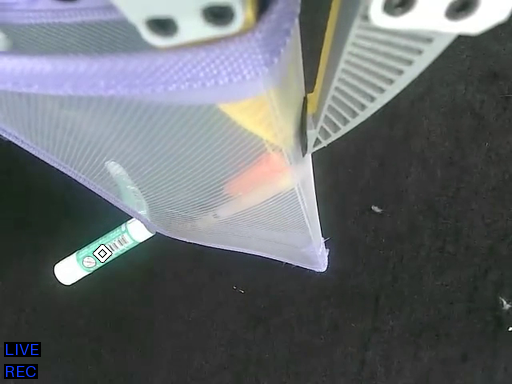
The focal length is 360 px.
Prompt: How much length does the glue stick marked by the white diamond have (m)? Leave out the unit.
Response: 0.084

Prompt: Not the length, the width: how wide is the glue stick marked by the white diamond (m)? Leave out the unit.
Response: 0.020

